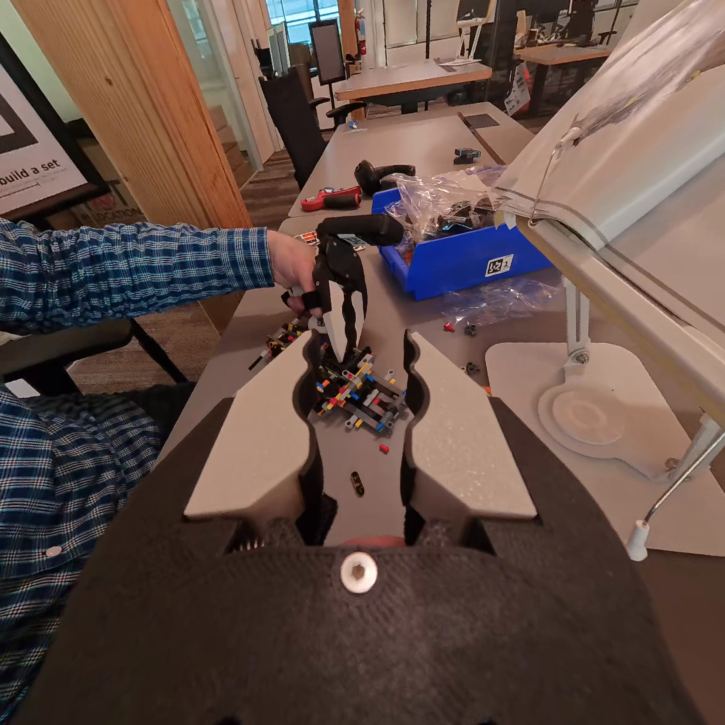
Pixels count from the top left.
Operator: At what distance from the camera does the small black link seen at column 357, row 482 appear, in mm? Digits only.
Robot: 297
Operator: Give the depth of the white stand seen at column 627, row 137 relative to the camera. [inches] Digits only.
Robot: 7.8
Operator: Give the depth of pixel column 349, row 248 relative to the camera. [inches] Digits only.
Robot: 16.3
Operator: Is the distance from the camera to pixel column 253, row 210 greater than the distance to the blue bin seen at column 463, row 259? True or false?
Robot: True.
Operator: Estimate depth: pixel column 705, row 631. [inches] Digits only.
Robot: 8.0
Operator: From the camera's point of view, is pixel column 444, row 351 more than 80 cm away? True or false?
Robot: False.
